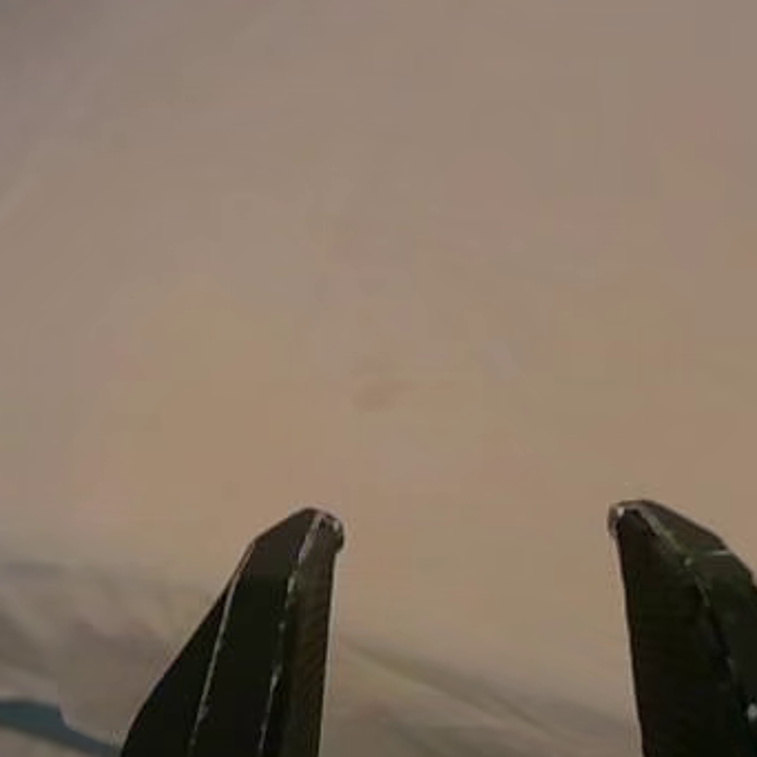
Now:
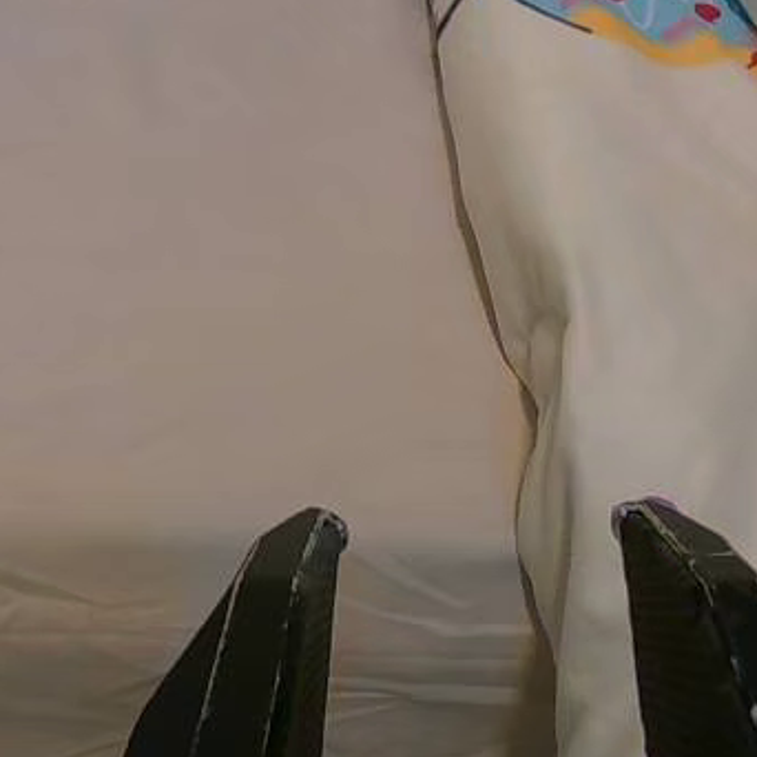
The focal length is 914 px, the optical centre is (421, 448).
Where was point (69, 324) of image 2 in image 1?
[565, 552]
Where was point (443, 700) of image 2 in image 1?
out of view
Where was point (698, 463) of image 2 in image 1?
out of view
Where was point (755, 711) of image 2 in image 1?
on the gripper
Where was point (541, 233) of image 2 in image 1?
out of view
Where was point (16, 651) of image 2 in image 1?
[496, 747]
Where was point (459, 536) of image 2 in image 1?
out of view
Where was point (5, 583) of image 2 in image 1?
[508, 712]
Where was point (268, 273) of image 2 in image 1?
hidden
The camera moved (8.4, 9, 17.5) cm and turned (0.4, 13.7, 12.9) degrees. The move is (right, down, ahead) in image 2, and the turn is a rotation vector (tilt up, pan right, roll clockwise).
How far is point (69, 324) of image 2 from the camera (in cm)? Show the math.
In image 1: (565, 552)
Lens distortion: small
Without the rotation = (565, 552) rotated by (-0.4, -13.7, -12.9) degrees = (367, 547)
Parallax in x = 367 - 69 = 298 px
Pixels from centre = 367 - 421 = -54 px
Depth = (focal length * move right - pixels from centre * move ahead) / parallax = (914 * 8.4 - (-54) * 17.5) / 298 = (7677.6 - (-945)) / 298 = 8622.6 / 298 = 28.9 cm
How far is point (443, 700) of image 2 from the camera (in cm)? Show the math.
In image 1: out of view, so can't triangulate
Estimated depth: about 29.7 cm
